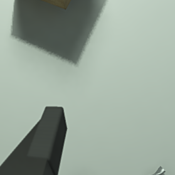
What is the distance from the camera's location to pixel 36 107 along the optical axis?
158 mm

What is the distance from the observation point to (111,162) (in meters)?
0.159

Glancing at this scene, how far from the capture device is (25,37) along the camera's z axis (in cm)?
15.8

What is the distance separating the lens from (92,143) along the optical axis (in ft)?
0.521

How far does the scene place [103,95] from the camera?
0.159m

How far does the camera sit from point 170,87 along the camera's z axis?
15.9 centimetres

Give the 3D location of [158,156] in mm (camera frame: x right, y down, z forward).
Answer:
(68, 69, 159)

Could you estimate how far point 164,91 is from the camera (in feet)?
0.521

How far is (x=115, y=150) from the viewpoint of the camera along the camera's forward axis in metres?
0.159

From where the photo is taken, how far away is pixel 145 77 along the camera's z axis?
15.9 cm

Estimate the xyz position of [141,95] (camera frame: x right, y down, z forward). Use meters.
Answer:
(0.049, 0.008, 0.159)
